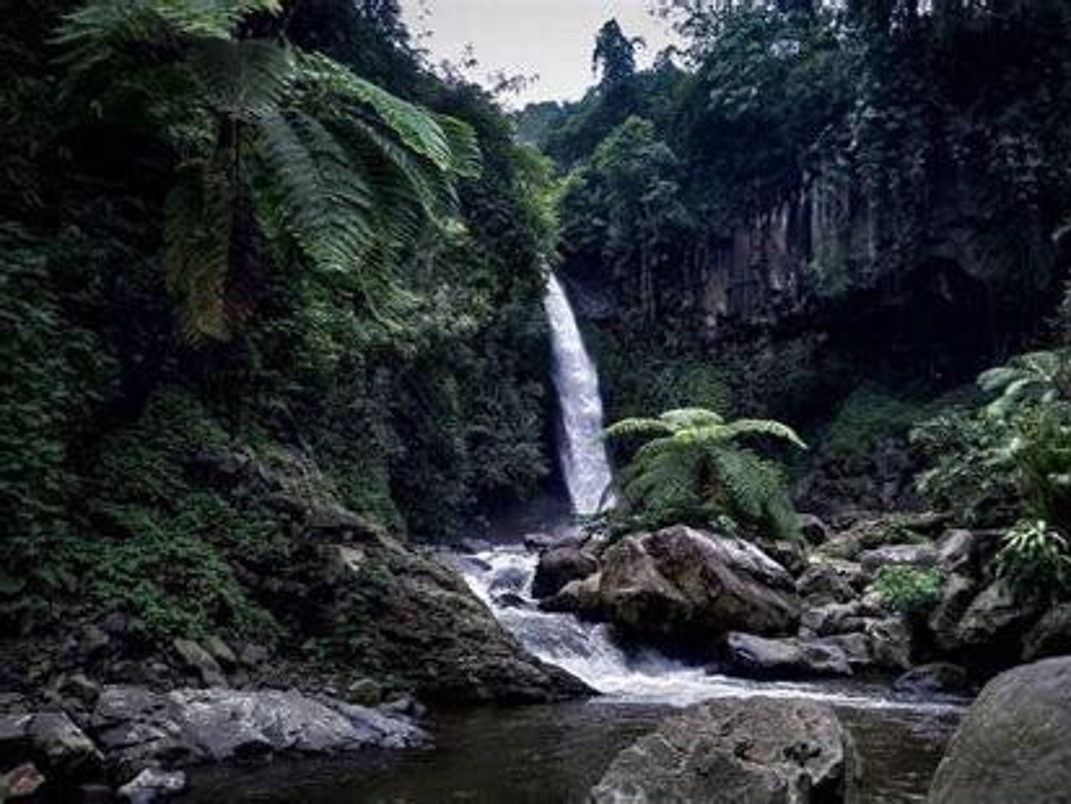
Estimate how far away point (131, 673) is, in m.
5.557
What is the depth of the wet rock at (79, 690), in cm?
518.4
